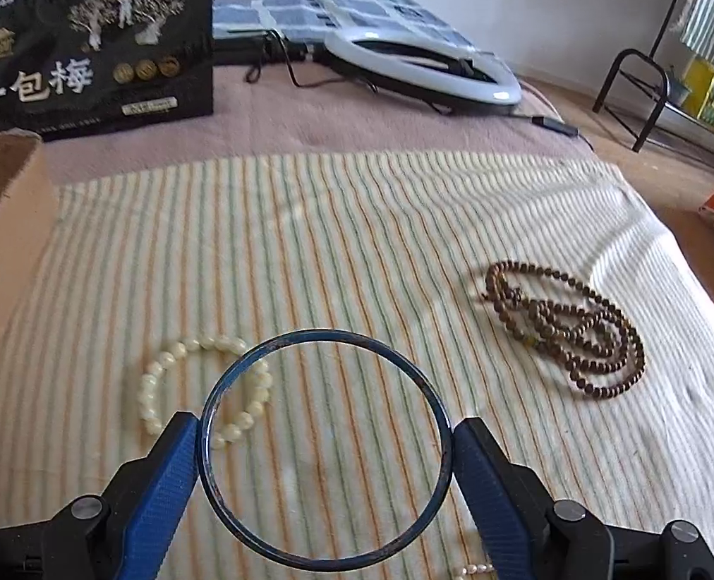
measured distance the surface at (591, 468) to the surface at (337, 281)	180 millimetres
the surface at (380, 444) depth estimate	189 millimetres
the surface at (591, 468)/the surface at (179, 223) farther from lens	The surface at (179, 223)
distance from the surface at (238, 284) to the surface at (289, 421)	84 millimetres
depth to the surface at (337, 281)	247 millimetres
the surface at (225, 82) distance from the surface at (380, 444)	386 millimetres
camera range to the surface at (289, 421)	188 millimetres
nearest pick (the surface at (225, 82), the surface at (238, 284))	The surface at (238, 284)
